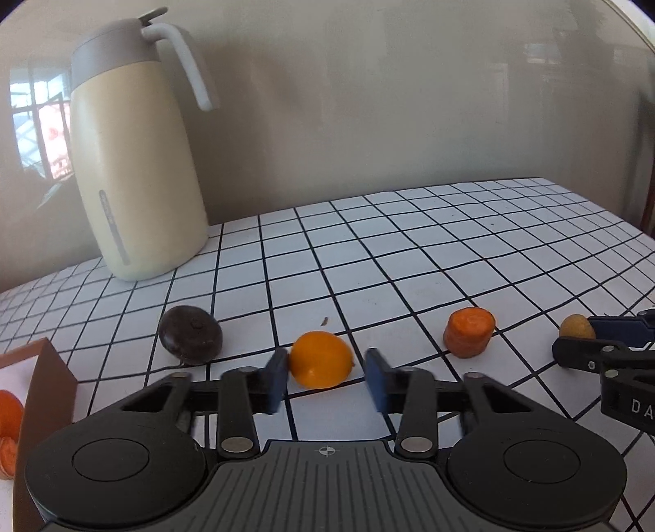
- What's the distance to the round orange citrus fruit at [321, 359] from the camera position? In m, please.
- 0.144 m
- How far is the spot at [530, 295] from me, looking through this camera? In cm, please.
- 20.6 cm
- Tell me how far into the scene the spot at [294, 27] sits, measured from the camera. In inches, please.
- 11.5 in
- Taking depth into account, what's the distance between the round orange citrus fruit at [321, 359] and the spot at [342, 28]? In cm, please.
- 40.8 cm
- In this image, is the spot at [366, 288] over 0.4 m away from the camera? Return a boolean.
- False
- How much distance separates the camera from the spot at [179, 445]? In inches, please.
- 2.2 in
